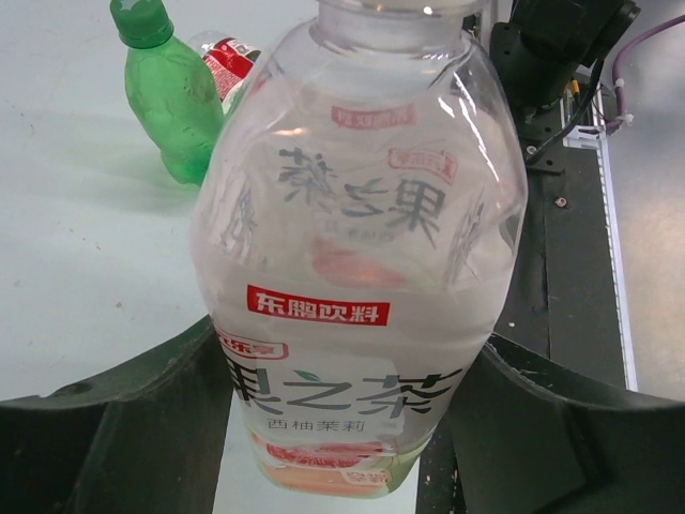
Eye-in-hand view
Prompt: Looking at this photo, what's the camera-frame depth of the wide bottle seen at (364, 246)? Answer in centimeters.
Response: The camera is 7.8 centimeters from the wide bottle seen at (364, 246).

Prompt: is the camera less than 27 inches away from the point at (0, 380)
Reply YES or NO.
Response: YES

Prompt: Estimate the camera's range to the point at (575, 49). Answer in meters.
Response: Around 0.327 meters.

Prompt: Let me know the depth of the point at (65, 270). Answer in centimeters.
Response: About 34.1 centimeters.

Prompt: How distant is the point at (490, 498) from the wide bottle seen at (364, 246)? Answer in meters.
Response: I get 0.068 meters.

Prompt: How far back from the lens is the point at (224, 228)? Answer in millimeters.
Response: Roughly 81 millimeters from the viewpoint.

